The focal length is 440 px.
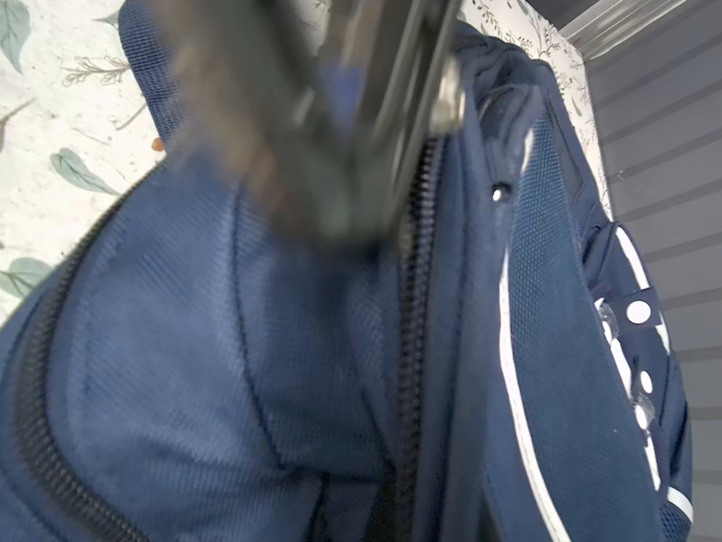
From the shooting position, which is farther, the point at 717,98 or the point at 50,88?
the point at 717,98

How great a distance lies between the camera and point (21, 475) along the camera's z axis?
0.11 m

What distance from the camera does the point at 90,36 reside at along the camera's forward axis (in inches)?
8.30

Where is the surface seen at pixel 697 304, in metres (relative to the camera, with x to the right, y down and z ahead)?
(0.374, 0.037, 0.433)

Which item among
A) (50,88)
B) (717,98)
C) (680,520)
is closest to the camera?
(50,88)

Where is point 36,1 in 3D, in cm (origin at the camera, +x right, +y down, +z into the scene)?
(-13.4, -10.7, 20.2)

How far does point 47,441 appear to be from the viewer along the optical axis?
0.356ft

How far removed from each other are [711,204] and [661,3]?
0.901 feet

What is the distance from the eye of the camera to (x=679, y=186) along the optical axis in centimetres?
46.6

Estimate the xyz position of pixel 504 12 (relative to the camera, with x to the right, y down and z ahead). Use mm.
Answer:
(159, -269, 448)

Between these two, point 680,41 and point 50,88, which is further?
point 680,41

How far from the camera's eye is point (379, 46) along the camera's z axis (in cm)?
6.3

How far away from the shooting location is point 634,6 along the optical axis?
0.52 metres

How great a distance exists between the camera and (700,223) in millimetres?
441

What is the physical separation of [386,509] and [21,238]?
0.560 feet

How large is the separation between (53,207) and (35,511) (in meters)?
0.12

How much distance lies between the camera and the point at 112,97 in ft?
0.69

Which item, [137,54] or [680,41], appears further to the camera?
[680,41]

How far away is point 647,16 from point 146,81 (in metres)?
0.62

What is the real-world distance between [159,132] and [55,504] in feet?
0.50

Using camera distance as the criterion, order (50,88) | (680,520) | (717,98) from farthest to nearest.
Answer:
(717,98) → (680,520) → (50,88)

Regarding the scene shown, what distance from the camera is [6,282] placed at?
17.8 cm

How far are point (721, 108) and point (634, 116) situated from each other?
0.11 meters
